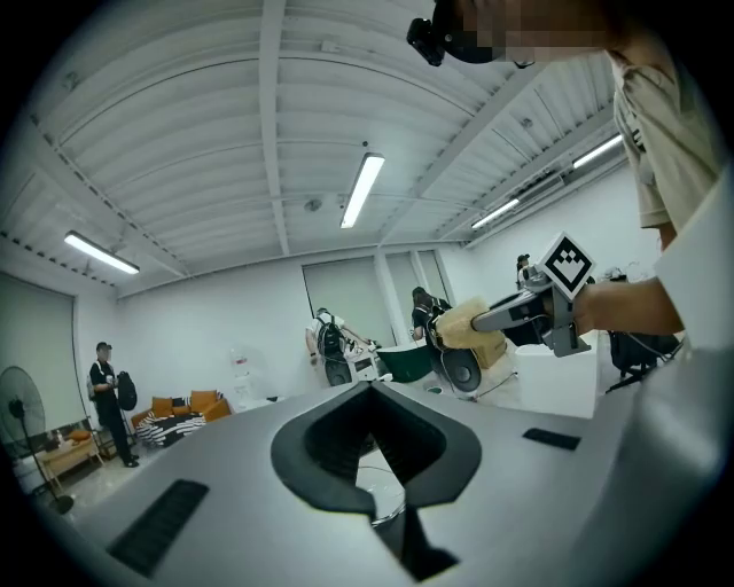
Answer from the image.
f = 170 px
Comparing pixel (391, 169) and the sponge at (468, 323), the smaller distance from the camera belongs to the sponge at (468, 323).
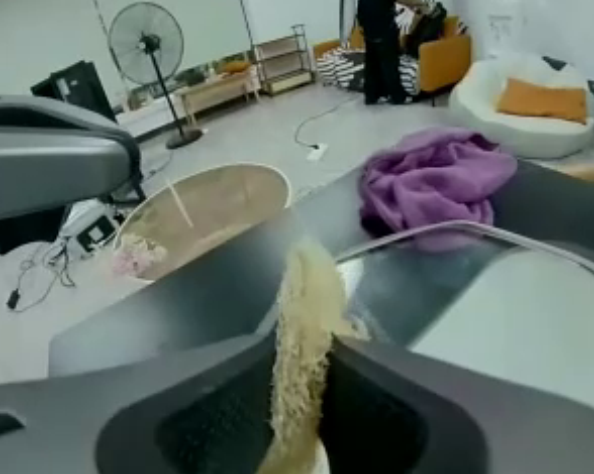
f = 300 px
Comparing pixel (336, 249) and pixel (471, 45), the smaller distance from the camera belongs to pixel (336, 249).
